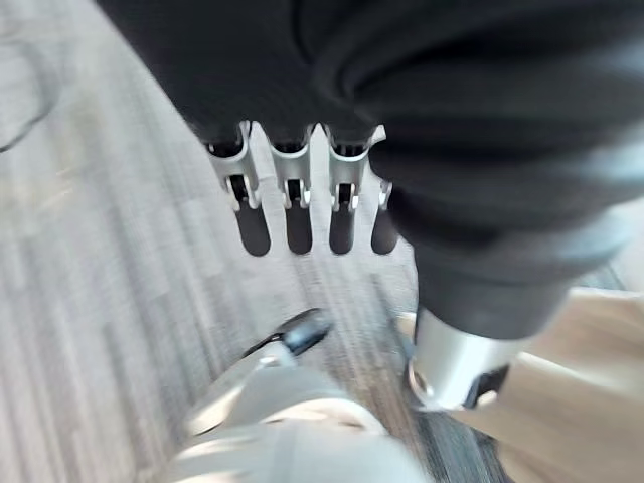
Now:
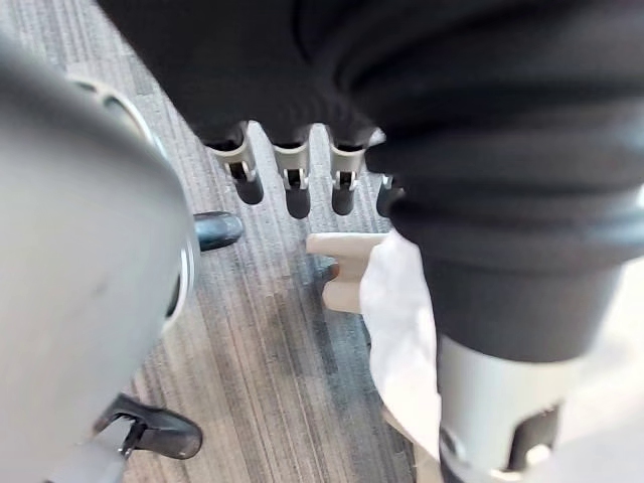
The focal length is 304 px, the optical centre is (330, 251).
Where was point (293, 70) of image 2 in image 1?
on the gripper
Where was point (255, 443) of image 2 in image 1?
out of view
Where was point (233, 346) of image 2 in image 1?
hidden
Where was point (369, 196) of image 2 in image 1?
hidden
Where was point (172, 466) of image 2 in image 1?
out of view
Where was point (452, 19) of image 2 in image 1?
on the gripper
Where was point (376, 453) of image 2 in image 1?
out of view
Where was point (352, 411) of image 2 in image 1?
out of view
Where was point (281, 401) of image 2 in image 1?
out of view
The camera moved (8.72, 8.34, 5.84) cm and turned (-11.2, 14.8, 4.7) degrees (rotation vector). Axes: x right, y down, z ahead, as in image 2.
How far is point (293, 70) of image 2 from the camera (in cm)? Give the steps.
In image 1: it moves with the camera, so can't triangulate
Depth: about 7.1 cm
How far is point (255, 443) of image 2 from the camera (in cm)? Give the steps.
In image 1: out of view, so can't triangulate
Depth: about 59.5 cm
